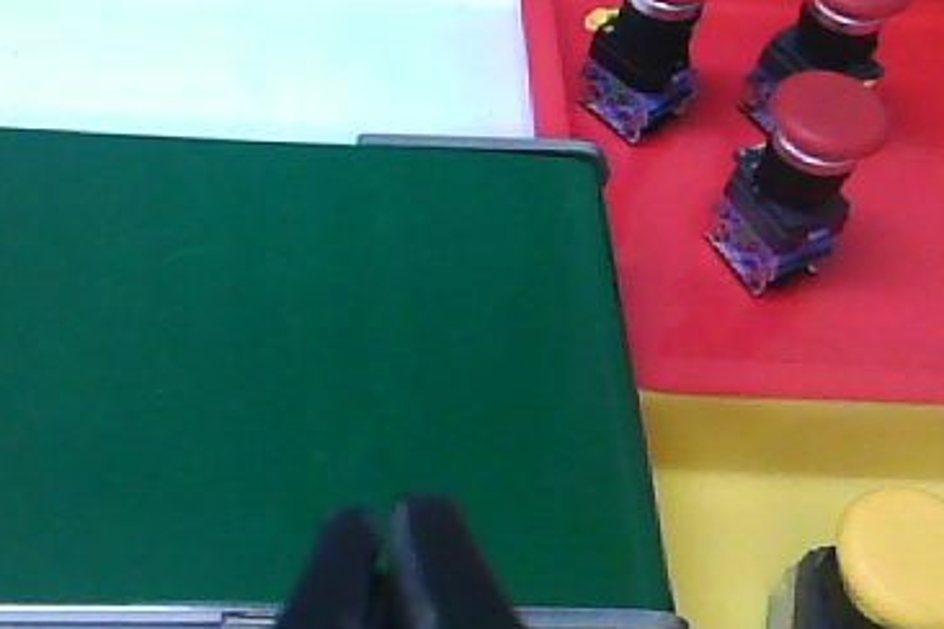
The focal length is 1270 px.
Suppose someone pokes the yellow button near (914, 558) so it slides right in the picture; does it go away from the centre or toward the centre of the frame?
away from the centre
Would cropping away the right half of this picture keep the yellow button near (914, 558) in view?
no
